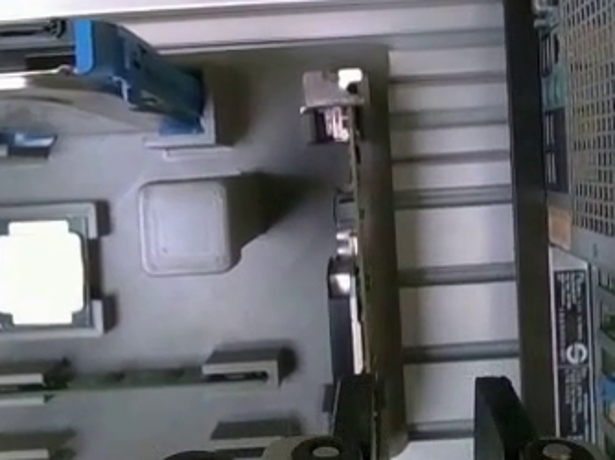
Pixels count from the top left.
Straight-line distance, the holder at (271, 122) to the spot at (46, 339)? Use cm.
Around 15.4 centimetres, point to point.
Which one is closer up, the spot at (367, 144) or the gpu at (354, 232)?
the gpu at (354, 232)
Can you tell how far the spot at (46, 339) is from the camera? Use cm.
I'd say 37.6 centimetres.
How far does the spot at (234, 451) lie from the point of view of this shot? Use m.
0.351 metres or so.
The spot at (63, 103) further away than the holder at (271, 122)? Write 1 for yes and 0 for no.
0
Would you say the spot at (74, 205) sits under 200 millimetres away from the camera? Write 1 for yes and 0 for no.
0
